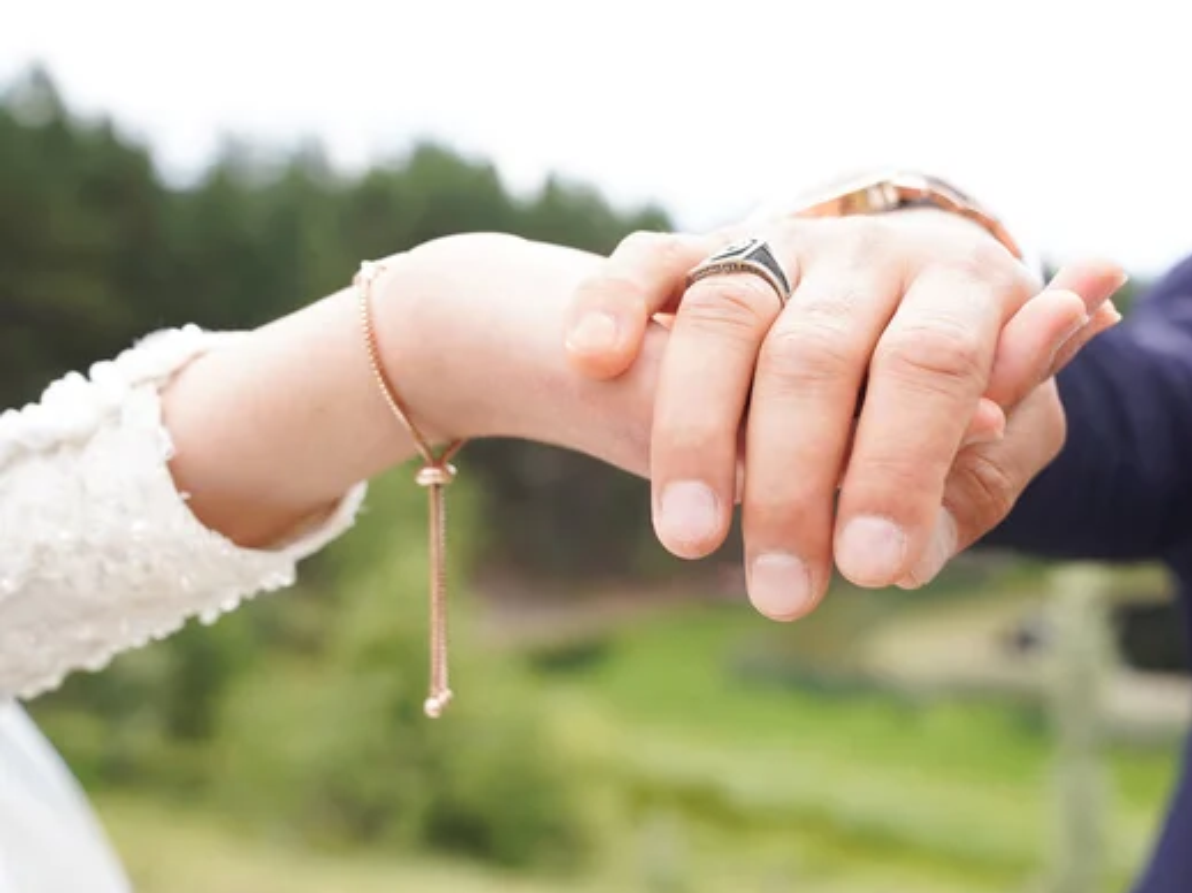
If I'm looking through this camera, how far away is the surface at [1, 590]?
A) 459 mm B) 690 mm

A

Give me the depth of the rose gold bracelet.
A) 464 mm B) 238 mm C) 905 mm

A

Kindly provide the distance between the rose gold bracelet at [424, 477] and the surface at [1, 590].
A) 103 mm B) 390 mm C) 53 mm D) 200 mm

A

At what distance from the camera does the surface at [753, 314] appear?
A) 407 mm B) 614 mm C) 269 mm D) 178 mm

A

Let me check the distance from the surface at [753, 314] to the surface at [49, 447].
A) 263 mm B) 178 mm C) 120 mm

B

